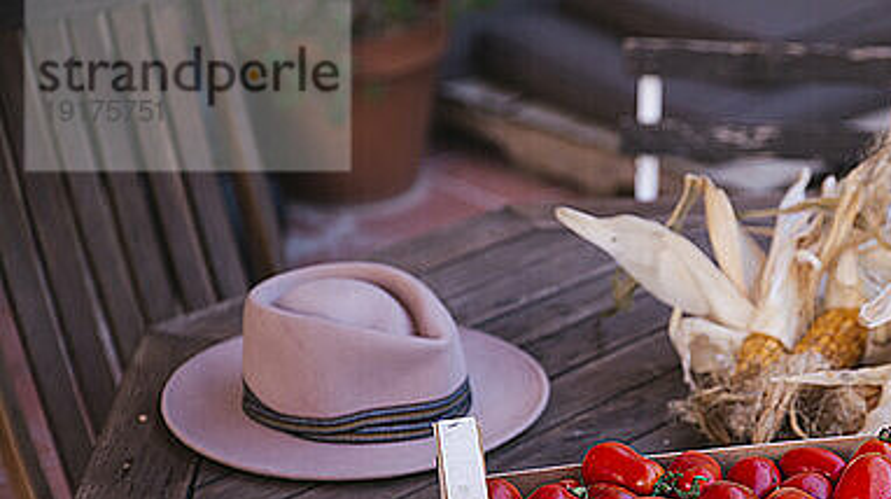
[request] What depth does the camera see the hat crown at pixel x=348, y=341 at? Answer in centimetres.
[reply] 181.0
